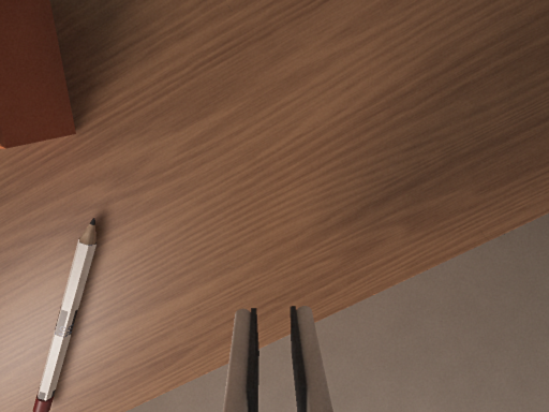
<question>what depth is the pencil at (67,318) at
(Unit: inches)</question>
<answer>About 7.0 inches</answer>
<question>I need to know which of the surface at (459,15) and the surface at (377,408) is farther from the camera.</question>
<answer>The surface at (377,408)</answer>
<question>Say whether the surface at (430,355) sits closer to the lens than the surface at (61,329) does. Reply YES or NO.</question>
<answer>NO</answer>
